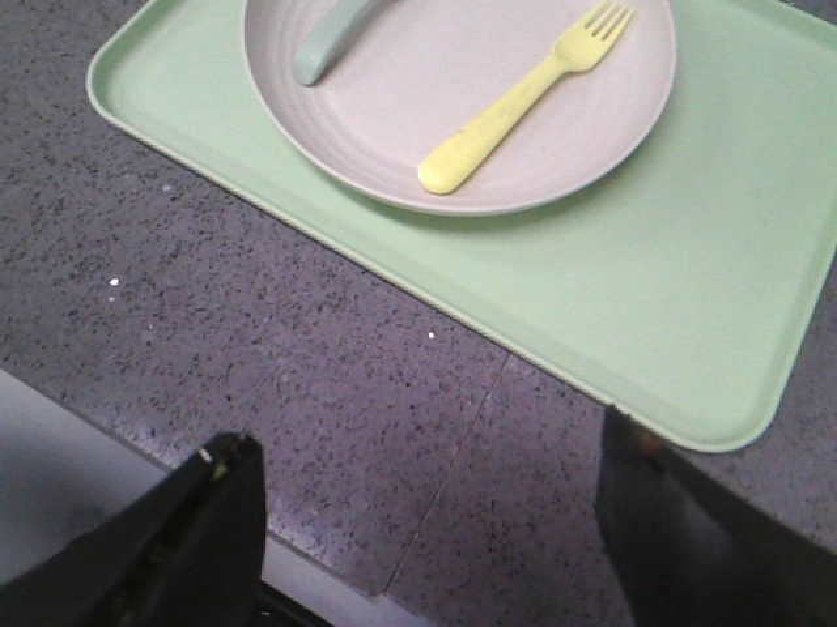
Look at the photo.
With the camera turning leftward, would whatever is at the centre of the current view leave the shot later or earlier than the tray at pixel column 658, row 288? later
If this photo were flipped vertically, which side would the tray at pixel column 658, row 288 be on, right or left? right
